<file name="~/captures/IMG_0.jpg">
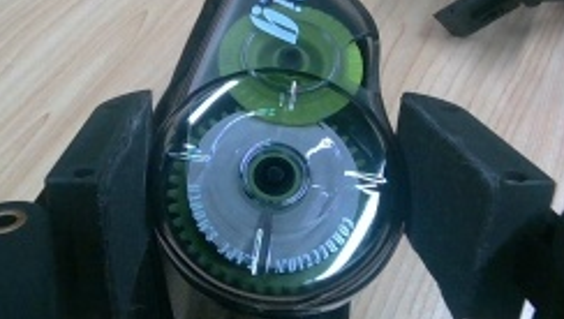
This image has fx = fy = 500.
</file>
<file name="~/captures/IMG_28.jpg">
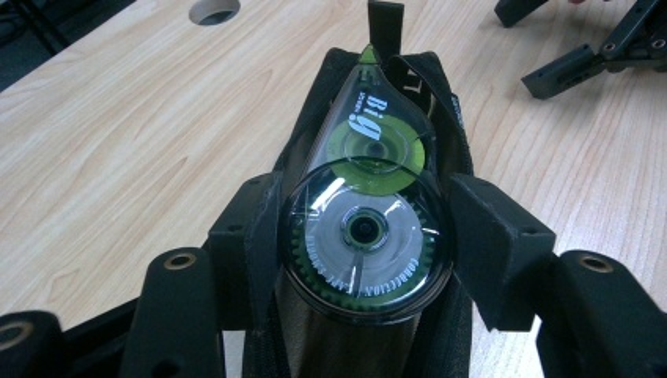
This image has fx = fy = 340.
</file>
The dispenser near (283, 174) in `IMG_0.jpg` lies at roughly 3.7 in from the camera.
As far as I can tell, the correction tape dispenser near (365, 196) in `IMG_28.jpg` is 3.7 in from the camera.
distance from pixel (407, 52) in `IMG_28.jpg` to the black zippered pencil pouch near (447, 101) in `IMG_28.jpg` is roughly 4.8 in
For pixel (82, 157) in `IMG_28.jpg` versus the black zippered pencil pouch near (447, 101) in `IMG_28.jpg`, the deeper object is pixel (82, 157) in `IMG_28.jpg`.
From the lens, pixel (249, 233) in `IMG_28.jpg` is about 2.9 in away.
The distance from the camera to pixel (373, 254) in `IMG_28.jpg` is 3.6 in.
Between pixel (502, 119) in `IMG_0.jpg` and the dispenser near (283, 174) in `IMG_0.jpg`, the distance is 8.7 in.
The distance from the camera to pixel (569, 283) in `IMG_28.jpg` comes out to 2.5 in.
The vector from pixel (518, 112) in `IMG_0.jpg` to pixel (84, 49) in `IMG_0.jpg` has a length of 10.3 in.
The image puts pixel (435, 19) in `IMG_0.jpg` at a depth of 12.6 in.
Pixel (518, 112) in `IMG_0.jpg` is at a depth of 11.2 in.
